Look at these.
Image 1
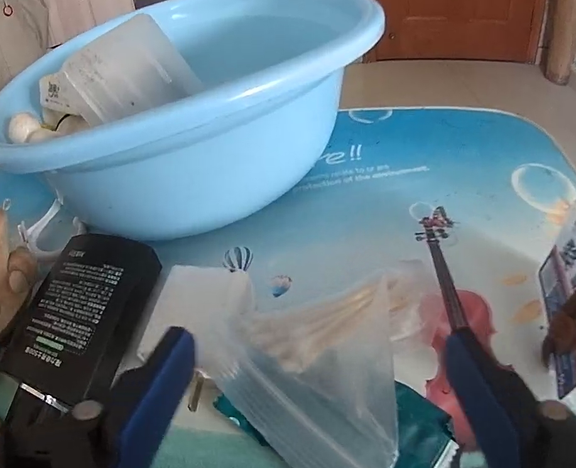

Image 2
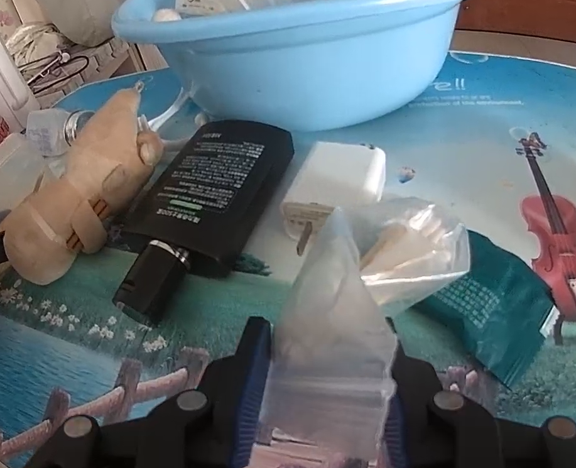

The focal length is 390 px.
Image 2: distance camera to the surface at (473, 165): 19.0 centimetres
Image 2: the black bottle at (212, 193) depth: 17.6 centimetres
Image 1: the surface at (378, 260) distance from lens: 18.3 centimetres
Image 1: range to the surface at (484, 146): 23.6 centimetres
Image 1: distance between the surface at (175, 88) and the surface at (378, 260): 13.5 centimetres
